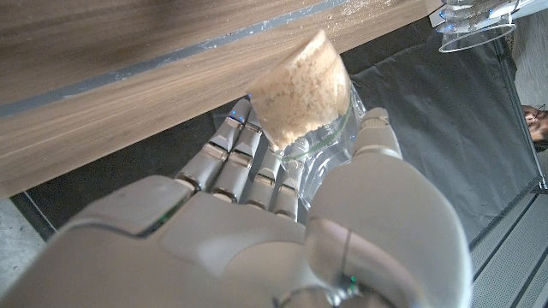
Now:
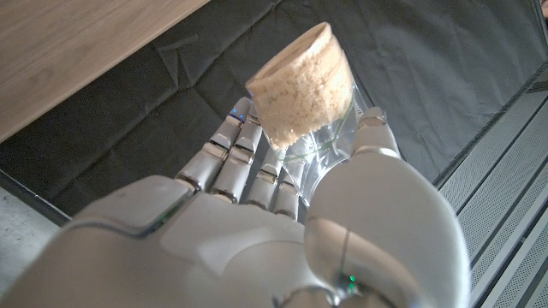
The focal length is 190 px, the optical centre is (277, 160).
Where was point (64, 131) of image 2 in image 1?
[109, 173]
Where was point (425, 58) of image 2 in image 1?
[436, 158]
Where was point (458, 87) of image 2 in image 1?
[463, 188]
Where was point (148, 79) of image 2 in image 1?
[198, 139]
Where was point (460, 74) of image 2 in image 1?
[464, 177]
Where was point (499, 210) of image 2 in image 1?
out of view
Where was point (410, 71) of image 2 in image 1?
[423, 167]
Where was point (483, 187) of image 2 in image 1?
[480, 281]
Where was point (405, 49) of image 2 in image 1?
[419, 148]
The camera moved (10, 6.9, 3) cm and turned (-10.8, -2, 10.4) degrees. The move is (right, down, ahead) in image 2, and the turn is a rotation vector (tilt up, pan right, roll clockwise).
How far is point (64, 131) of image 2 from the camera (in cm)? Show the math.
In image 1: (109, 173)
Lens distortion: small
Corrected for the turn = (109, 173) rotated by (10.8, 2, -10.4) degrees = (124, 166)
Parallax in x = 124 − 64 = 60 px
Pixels from centre = 124 − 277 = -153 px
Depth = (focal length × move right − pixels from centre × move ahead) ÷ parallax = (190 × 10 − (-153) × 3) ÷ 60 = (1900 − (-459)) ÷ 60 = 2359 ÷ 60 = 39.3 cm
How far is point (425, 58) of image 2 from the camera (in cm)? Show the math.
In image 1: (436, 158)
Lens distortion: small, but non-square pixels can throw off triangulation
Depth by eye ≈ 63.7 cm
